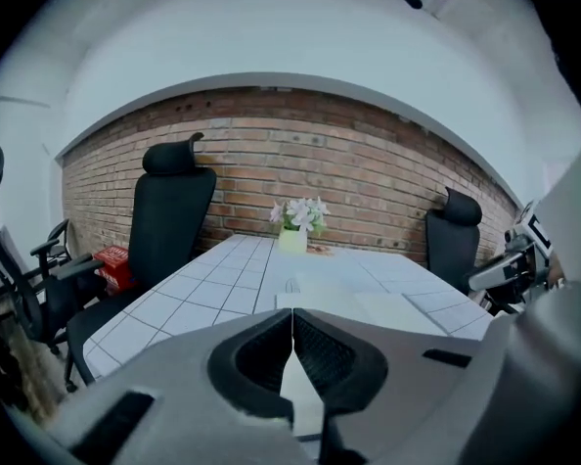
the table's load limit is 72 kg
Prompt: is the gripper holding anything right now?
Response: no, nothing that i can see

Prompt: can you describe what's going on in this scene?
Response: a gripper with black fingers is pointed at a white table with a grid pattern and a vase of flowers on it. black office chairs sit around the table, and there's a brick wall behind. part of another machine or device shows on the right.

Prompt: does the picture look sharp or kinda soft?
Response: kinda soft and a bit blurry

Prompt: Measure the spot at <283, 289> to the black high-backed office chair near <172, 213>, straight line. I need it in centimetres. Answer in JSON.
Response: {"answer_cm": 48.0}

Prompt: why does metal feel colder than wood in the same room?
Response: metal conducts heat away from your hand faster than wood does.

Prompt: In this picture, how far from the camera is the spot at <283, 289>? I need it in centimetres. Answer in JSON.
Response: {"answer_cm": 28.5}

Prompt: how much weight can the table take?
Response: the table can take up to 72 kg.

